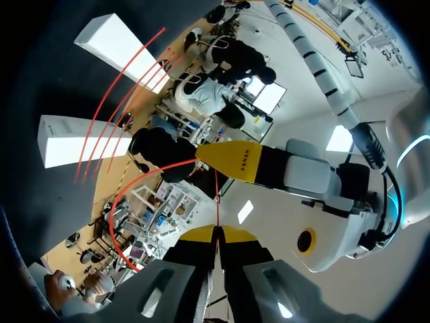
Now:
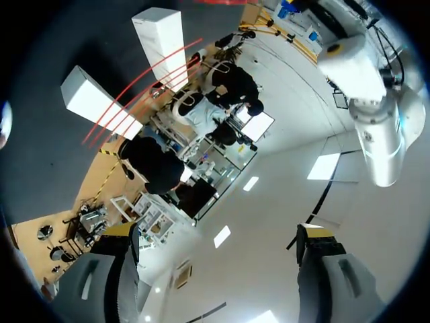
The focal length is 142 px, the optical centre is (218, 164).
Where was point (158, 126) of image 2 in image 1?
[166, 112]
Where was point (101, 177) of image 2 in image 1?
[117, 175]
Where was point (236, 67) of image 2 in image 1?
[236, 41]
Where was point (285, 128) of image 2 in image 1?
[299, 97]
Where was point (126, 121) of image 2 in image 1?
[110, 143]
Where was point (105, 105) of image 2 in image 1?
[80, 144]
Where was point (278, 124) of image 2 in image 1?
[291, 92]
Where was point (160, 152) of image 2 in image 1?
[171, 141]
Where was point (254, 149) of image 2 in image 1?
[270, 120]
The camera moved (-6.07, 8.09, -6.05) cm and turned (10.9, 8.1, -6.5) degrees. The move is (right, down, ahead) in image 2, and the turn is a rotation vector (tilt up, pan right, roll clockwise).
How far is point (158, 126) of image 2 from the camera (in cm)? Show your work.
In image 1: (166, 112)
Lens distortion: too large to triangulate
Estimated depth ≈ 219.2 cm
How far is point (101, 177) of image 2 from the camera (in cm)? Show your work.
In image 1: (117, 175)
Lens distortion: too large to triangulate
Estimated depth ≈ 160.3 cm
